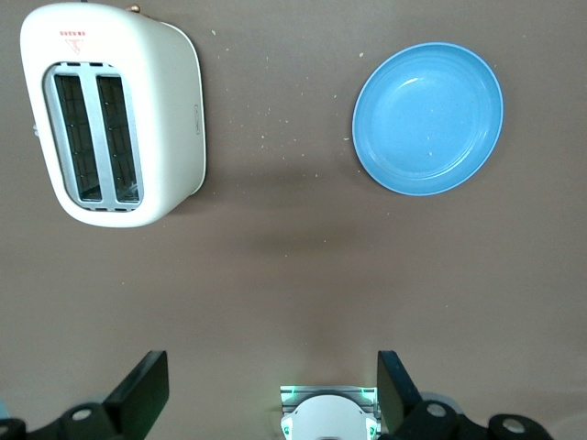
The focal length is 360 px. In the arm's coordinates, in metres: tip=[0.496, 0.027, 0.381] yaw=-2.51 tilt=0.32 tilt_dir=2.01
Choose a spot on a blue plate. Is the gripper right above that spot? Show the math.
Blue plate: at (428, 116)
Where the gripper would land: (304, 163)
Gap right in the image ≈ 0.172 m
Gap up in the image ≈ 0.064 m
Image right, in the arm's axes = (cos(yaw), sin(yaw)) = (cos(-2.51), sin(-2.51)) = (-0.807, -0.590)
Image up, in the arm's axes = (-sin(yaw), cos(yaw)) = (0.590, -0.807)
Move = gap right * image right + gap up * image up = 0.172 * (-0.807, -0.590) + 0.064 * (0.590, -0.807) = (-0.101, -0.153) m
New position = tip + move = (0.496, 0.027) + (-0.101, -0.153) = (0.395, -0.126) m
Distance to move = sqrt((-0.101)^2 + (-0.153)^2) = 0.183 m
Lined up (within 0.02 m)? 0.183 >= 0.02, so no
